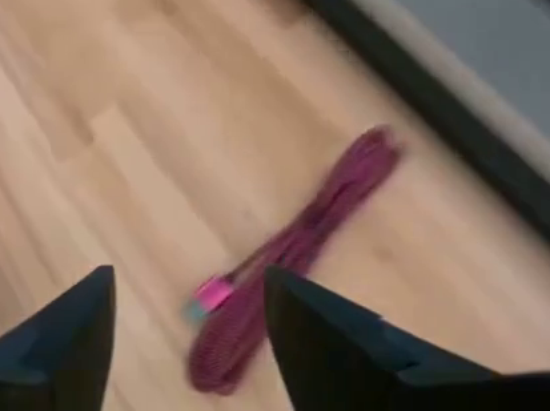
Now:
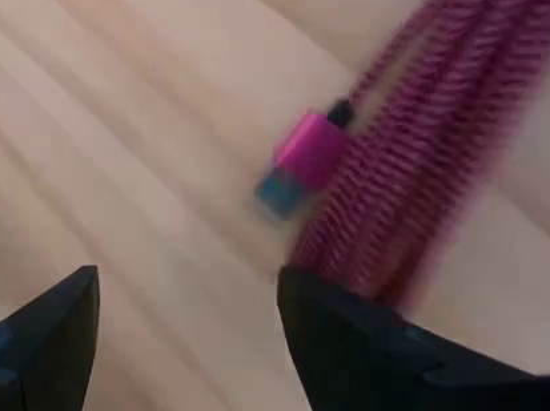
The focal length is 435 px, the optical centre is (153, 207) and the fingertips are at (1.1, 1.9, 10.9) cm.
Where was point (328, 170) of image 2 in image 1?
[218, 305]
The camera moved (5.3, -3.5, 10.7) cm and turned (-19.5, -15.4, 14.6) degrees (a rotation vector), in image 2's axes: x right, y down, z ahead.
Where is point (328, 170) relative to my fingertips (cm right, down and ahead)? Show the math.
In image 1: (218, 305)
Lens distortion: small
Corrected for the turn = (218, 305) rotated by (19.5, 15.4, -14.6) degrees = (349, 121)
Parallax in y = 121 − 170 = -49 px
Pixels from centre = 121 − 207 = -86 px
Depth = (focal length × move down − pixels from centre × move ahead) ÷ parallax = (435 × (-3.5) − (-86) × 10.7) ÷ (-49) = (-1522.5 − (-920.2)) ÷ (-49) = -602.3 ÷ (-49) = 12.3 cm
Right of the camera = (x − centre x) × depth ÷ focal length = (328 − 153) × 12.3 ÷ 435 = 4.9 cm
Down from the camera = (y − centre y) × depth ÷ focal length = (170 − 207) × 12.3 ÷ 435 = -1.0 cm
From the fingertips = (right, down, depth) − fingertips = (4.9, -1.0, 12.3) − (1.1, 1.9, 10.9) = (3.8, -2.9, 1.4) cm
Between the fingers? no
